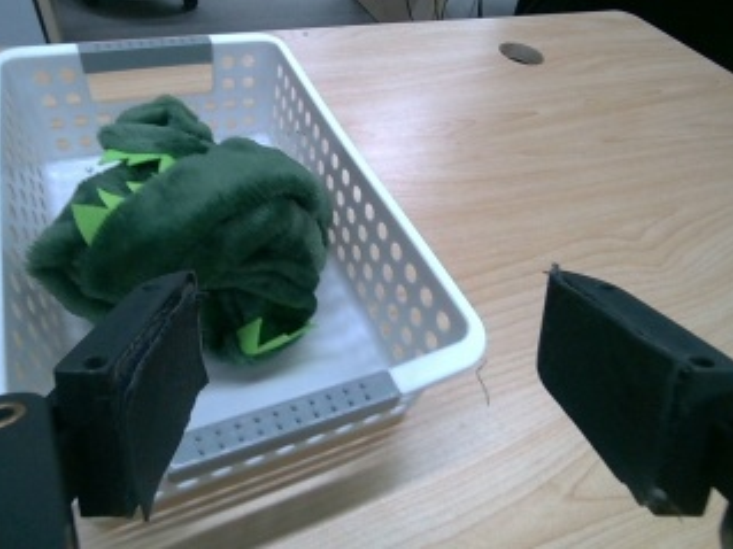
Input: I'd like to know how much farther the surface at (67,336) is than the plush toy at (212,228) from where the camera is.
Output: 2 in
Input: I'd like to know how much farther the surface at (525,251) is than the surface at (591,490) from where the camera is.
Output: 4 in
Input: I'd like to know how much farther the surface at (621,42) is than the surface at (607,478) from where the camera is.
Output: 14 in
Input: Give the depth of the surface at (309,99) relative to the camera.
Output: 11 in
